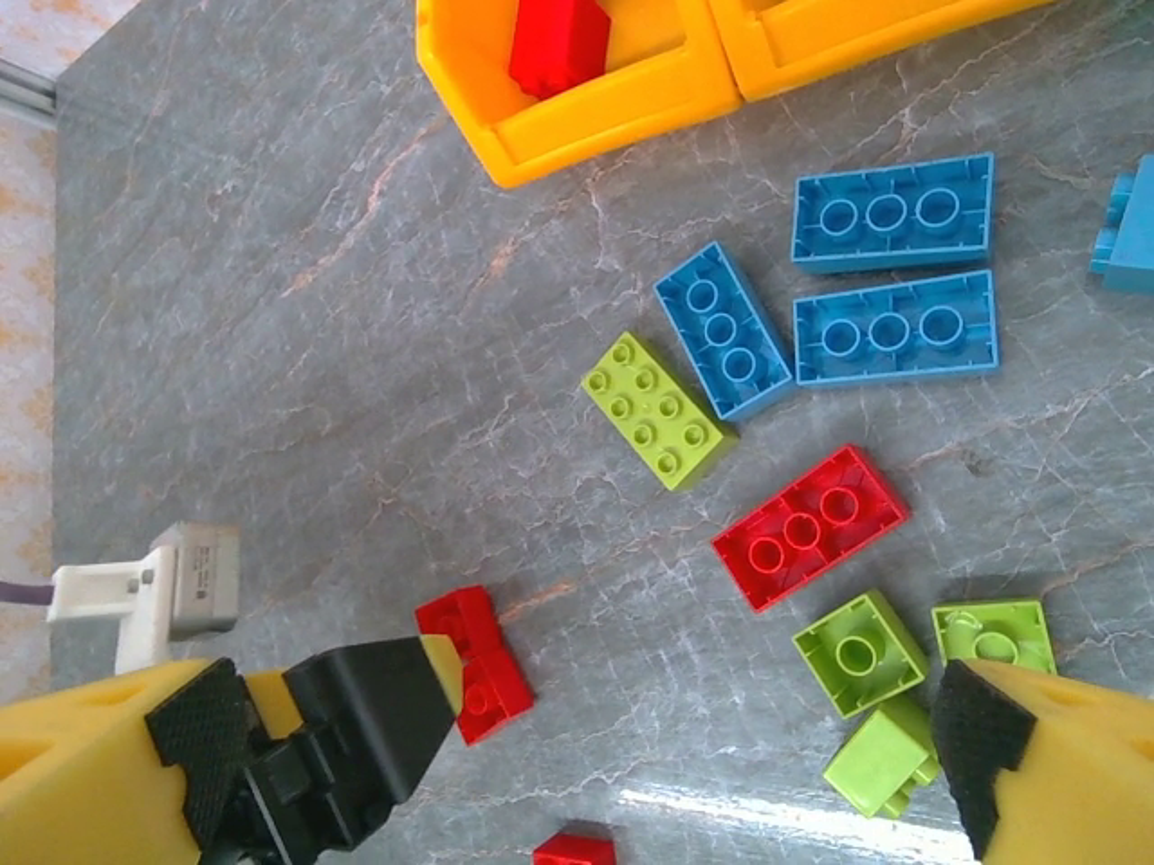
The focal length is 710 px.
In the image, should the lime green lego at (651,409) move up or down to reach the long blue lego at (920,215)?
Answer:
up
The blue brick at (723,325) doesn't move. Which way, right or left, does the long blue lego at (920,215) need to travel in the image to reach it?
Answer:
left
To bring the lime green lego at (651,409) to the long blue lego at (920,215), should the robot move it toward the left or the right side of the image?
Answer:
right
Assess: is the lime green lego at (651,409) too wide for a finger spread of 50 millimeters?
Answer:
No.
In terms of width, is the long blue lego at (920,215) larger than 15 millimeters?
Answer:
Yes.
